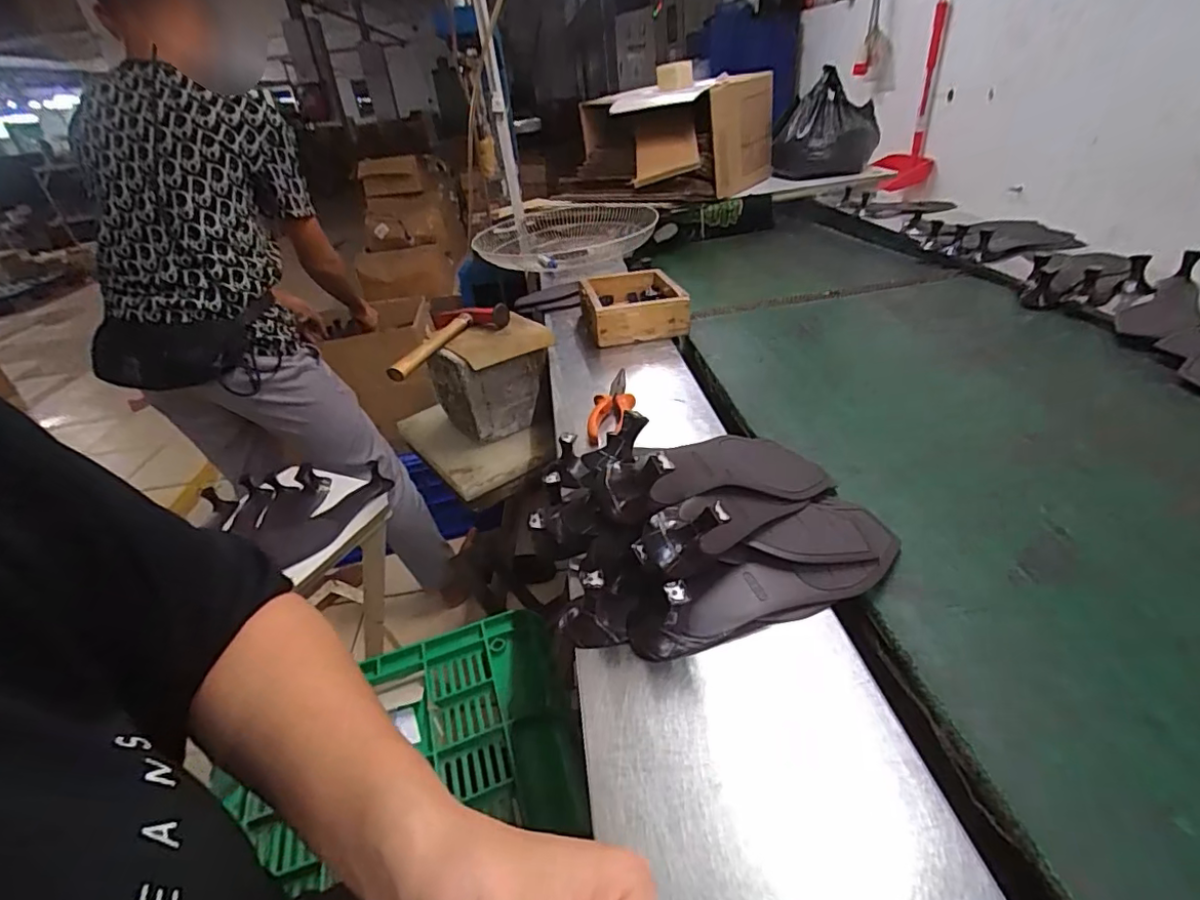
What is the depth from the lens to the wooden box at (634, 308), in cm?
97.0
